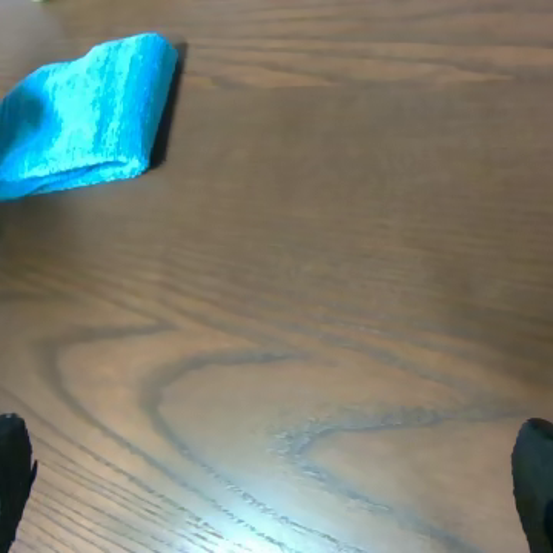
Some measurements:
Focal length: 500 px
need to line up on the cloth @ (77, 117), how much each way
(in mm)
left by 141; up by 25
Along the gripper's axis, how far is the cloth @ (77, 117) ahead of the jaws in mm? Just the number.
308
